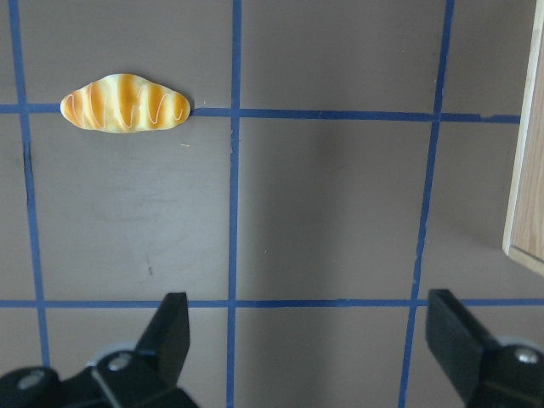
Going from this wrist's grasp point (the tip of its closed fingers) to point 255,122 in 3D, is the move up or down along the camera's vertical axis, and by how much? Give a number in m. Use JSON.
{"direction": "up", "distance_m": 0.133}

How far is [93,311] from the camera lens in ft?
1.669

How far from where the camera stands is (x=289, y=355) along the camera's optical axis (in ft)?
1.761

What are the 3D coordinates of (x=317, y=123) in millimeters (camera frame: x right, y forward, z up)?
(46, 471, 94)

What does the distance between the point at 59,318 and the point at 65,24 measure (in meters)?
0.355

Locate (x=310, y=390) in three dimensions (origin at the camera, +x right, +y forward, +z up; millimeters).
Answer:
(44, 550, -260)

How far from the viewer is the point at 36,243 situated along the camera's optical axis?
1.593 feet

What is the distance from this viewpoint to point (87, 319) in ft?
1.674

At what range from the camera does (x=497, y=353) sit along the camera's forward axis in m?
0.105

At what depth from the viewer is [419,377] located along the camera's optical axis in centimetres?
55.4

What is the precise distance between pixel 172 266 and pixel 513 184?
0.439 meters

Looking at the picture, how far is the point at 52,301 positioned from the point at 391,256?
0.436 m

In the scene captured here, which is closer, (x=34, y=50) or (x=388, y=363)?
(x=34, y=50)

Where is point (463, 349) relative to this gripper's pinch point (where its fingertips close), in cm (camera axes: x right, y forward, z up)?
(4.2, -4.4, -0.4)

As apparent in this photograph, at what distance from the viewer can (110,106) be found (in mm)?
422

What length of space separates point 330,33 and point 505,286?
39.9cm

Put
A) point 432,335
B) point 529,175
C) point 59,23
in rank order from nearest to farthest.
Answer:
1. point 432,335
2. point 59,23
3. point 529,175

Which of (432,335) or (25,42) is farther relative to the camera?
(25,42)

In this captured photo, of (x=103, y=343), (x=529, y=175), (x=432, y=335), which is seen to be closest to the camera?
(x=432, y=335)

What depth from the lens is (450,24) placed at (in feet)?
1.492

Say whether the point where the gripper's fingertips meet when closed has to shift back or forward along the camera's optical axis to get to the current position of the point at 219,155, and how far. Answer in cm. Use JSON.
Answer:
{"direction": "forward", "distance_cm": 31.5}

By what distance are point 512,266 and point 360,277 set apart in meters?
0.203

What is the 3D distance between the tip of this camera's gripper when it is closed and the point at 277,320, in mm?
384

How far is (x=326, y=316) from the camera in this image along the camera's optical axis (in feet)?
1.728

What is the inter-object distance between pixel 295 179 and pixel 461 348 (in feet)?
1.235

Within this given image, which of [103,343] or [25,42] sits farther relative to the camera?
[103,343]

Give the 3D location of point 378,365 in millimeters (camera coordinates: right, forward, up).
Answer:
(137, 547, -225)
